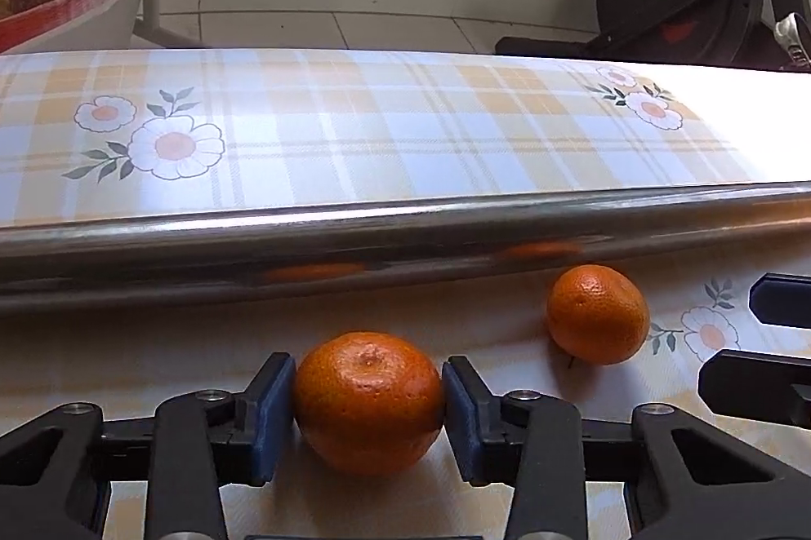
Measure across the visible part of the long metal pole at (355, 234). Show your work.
True size ≈ 2.6 cm
Edges: (354, 204), (359, 287)
Apparent size = √((359 - 354)² + (287 - 204)²) = 83 px
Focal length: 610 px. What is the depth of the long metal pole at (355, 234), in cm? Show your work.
Distance from the camera = focal length × true size / apparent size = 610 × 2.6 / 83 = 19.1 cm
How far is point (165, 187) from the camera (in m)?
0.218
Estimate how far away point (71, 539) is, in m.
0.056
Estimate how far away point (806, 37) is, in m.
0.663
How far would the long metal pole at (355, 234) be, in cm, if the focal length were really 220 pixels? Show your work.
Distance from the camera = focal length × true size / apparent size = 220 × 2.6 / 83 = 6.9 cm
